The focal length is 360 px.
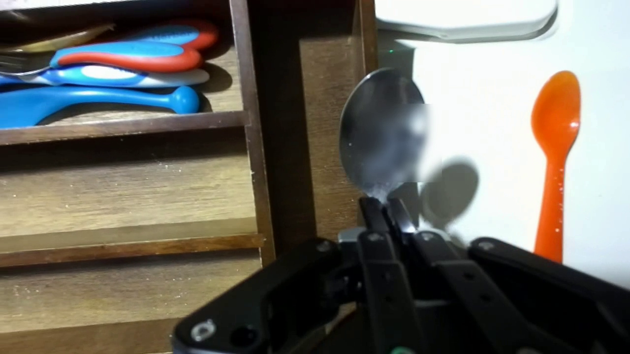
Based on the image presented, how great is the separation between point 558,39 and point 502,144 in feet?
0.271

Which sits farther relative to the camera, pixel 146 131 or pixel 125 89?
pixel 125 89

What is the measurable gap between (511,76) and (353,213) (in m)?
0.147

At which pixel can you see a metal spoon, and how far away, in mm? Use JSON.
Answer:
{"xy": [384, 132], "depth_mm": 172}

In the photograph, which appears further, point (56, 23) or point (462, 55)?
point (462, 55)

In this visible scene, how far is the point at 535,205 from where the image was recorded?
26.5 centimetres

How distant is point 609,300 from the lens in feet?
0.311

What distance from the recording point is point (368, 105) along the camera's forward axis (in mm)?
171

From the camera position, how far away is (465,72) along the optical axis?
25.2 cm

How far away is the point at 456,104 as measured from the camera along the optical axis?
0.254 meters

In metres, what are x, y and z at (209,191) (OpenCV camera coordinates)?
(-0.075, 0.009, 0.251)

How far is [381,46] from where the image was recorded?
0.255 m

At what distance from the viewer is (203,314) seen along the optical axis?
9.0 centimetres

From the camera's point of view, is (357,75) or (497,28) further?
(497,28)

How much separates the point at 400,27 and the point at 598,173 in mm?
179

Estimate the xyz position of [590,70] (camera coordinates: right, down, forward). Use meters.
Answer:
(0.191, -0.077, 0.253)

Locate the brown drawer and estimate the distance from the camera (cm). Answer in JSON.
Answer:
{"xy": [366, 39], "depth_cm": 19.9}

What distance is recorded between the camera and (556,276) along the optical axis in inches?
4.11

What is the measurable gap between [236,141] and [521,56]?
20.6 cm
